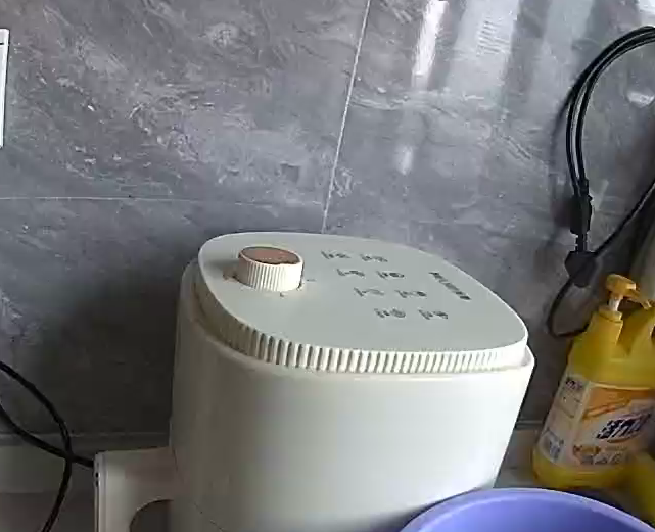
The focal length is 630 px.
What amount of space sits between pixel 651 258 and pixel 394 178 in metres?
0.277

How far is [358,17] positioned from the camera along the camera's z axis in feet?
1.527

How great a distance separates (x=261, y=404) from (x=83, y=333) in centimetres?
25.8

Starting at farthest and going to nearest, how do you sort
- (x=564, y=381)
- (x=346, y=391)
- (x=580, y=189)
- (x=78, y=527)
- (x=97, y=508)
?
(x=564, y=381)
(x=580, y=189)
(x=78, y=527)
(x=97, y=508)
(x=346, y=391)

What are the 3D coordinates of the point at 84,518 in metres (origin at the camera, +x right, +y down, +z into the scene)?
(-0.216, 0.207, 0.484)

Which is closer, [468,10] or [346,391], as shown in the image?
[346,391]

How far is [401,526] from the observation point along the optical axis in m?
0.323

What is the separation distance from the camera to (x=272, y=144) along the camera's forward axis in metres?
0.484

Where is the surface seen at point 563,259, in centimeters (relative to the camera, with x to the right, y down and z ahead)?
(23.3, -1.2, 59.8)

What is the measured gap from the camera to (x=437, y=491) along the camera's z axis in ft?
1.073

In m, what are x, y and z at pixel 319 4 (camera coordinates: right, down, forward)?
(-0.010, -0.202, 0.454)

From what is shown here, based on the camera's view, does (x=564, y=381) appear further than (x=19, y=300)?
Yes

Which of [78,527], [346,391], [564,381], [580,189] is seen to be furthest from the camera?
[564,381]

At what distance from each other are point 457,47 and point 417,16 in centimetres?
4.3

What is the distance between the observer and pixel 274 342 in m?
0.291

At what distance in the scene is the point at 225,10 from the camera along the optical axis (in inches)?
17.19

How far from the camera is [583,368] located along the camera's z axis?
0.579 meters

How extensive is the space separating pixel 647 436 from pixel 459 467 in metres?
0.414

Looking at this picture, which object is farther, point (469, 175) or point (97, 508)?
point (469, 175)

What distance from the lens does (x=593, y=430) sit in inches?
23.10

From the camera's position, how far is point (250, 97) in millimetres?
466

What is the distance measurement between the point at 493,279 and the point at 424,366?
30.6 centimetres

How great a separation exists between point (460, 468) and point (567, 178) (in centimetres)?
34.6
